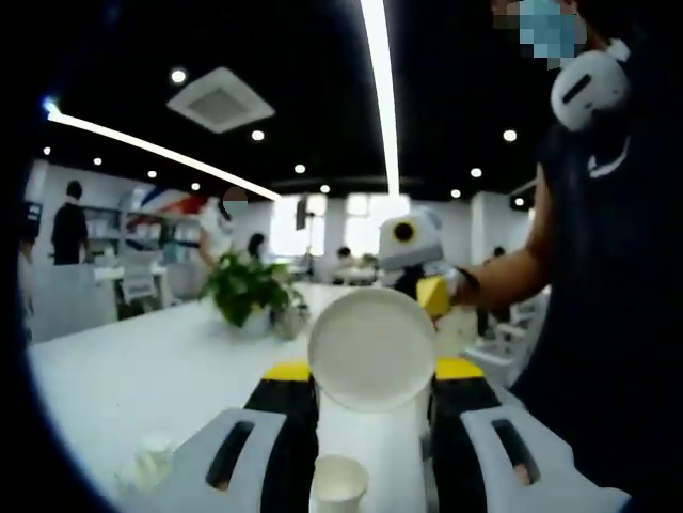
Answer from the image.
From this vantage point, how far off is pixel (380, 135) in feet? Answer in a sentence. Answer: It's 10.7 feet away.
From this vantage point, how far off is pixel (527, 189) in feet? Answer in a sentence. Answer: It's 13.5 feet away.
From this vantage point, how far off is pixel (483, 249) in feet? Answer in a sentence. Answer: It's 15.3 feet away.
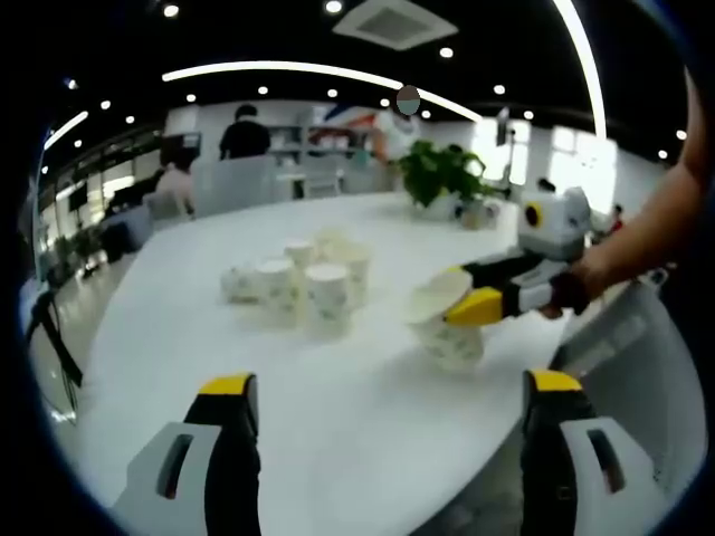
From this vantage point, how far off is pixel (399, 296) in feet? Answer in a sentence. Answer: It's 1.3 feet away.
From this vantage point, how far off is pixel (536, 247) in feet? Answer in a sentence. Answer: It's 0.7 feet away.
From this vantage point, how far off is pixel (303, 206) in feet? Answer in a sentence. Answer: It's 3.3 feet away.
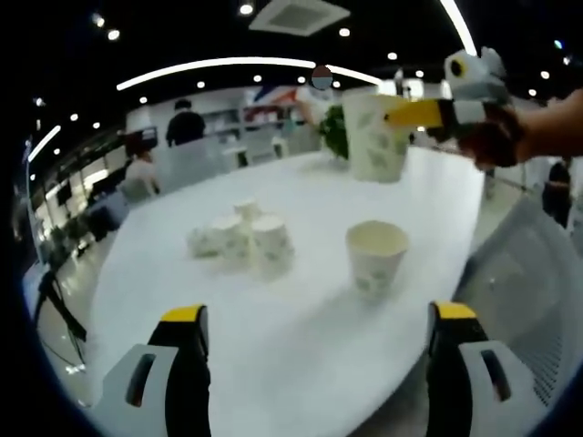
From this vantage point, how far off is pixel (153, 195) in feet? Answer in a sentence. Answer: It's 3.2 feet away.
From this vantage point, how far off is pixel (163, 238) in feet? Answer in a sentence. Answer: It's 1.4 feet away.
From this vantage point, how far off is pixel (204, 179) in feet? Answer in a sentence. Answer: It's 3.4 feet away.
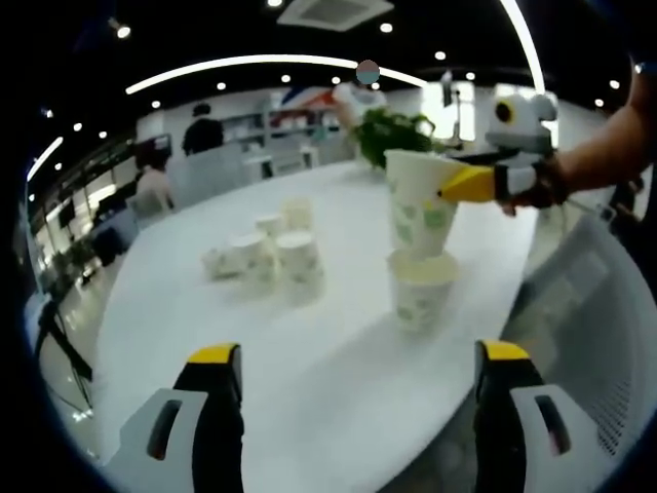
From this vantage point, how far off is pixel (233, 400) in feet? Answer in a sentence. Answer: It's 0.2 feet away.
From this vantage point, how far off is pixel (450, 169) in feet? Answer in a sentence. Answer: It's 0.5 feet away.
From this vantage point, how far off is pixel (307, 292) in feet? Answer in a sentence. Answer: It's 0.9 feet away.
